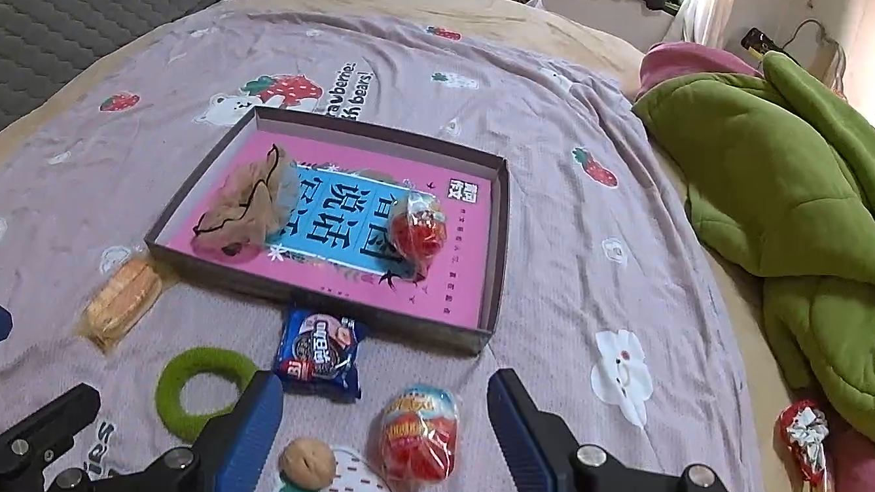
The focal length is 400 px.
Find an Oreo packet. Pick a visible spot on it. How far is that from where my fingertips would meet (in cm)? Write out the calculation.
Where the fingertips would meet: at (391, 384), depth ≈ 12.9 cm
Oreo packet: at (317, 354), depth ≈ 26.9 cm
Forward = object depth - fingertip depth = 26.9 - 12.9 = 14.0 cm
Right of the fingertips ≈ -5.0 cm
Down from the fingertips ≈ 1.9 cm
Distance = sqrt(forward^2 + right^2 + down^2) = sqrt(14.0^2 + (-5.0)^2 + 1.9^2) = 15.0 cm
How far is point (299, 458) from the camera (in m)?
0.22
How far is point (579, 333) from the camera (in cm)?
32.5
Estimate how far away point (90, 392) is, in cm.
12.4
